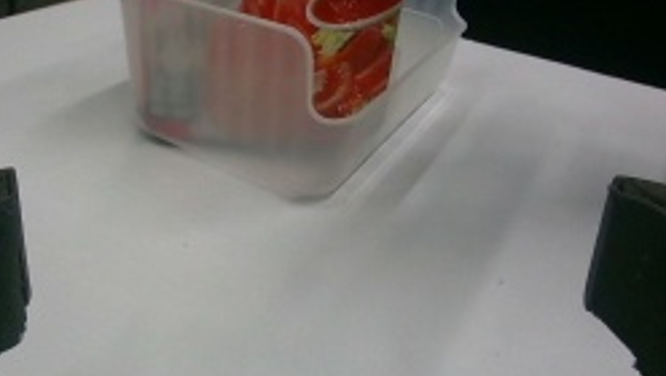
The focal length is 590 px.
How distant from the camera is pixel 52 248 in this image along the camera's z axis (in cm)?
24.3

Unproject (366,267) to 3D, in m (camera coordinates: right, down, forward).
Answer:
(0.014, 0.036, 0.269)

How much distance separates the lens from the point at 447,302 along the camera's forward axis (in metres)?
0.258

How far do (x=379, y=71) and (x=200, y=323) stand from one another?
167mm

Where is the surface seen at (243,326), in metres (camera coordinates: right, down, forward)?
(-0.036, 0.054, 0.227)

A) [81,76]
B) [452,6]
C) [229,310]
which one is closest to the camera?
[229,310]

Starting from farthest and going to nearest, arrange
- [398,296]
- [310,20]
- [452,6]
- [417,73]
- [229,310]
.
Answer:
[452,6], [417,73], [310,20], [398,296], [229,310]

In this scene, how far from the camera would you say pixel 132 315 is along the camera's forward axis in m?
0.221

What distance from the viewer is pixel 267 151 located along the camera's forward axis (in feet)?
0.955

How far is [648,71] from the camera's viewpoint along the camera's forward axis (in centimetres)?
63.2

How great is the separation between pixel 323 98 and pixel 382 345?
136 millimetres

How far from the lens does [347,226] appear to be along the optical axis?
0.290m

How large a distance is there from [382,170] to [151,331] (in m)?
0.170

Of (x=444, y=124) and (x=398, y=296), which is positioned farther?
(x=444, y=124)

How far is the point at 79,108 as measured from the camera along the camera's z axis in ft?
1.142

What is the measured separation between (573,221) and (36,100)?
1.059ft

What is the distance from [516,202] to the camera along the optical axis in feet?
1.093

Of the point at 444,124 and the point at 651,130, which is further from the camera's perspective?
the point at 651,130

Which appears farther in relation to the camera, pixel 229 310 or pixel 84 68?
pixel 84 68

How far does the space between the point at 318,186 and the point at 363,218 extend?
0.092 ft

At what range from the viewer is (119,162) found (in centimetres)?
30.6

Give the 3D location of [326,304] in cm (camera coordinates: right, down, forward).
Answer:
(-0.4, 4.8, 24.4)

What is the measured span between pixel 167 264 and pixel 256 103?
0.087m
